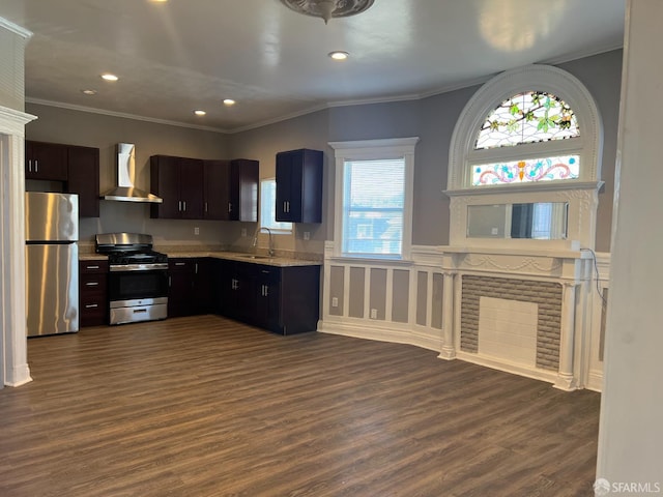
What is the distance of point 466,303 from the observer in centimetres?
478

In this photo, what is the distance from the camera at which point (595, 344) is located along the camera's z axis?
3.98m

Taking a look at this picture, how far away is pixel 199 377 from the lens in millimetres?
4055

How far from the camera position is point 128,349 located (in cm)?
489

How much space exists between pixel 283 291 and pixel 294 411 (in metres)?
2.33

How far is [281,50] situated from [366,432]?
123 inches

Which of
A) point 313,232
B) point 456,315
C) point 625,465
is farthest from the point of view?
point 313,232

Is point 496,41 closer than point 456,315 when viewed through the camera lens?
Yes

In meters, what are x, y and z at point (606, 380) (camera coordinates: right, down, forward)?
(0.30, 0.14, 0.51)

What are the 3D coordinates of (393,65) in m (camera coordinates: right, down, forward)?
(0.57, -1.69, 4.37)

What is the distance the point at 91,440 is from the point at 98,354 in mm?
2041

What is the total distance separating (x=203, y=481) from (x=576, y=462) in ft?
6.82

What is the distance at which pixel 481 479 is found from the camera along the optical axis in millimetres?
2496

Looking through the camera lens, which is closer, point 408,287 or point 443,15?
point 443,15

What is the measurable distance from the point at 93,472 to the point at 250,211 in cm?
488

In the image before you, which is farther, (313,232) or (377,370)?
(313,232)

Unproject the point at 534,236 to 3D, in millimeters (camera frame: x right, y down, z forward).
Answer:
(1849, -109, 4316)

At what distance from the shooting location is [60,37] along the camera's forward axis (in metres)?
3.88

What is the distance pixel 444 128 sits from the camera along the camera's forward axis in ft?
16.5

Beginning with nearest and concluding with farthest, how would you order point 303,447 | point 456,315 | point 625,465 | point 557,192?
point 625,465, point 303,447, point 557,192, point 456,315

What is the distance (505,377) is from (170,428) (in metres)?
2.86

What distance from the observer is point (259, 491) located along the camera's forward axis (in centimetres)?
234

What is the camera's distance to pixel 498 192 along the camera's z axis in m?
4.52
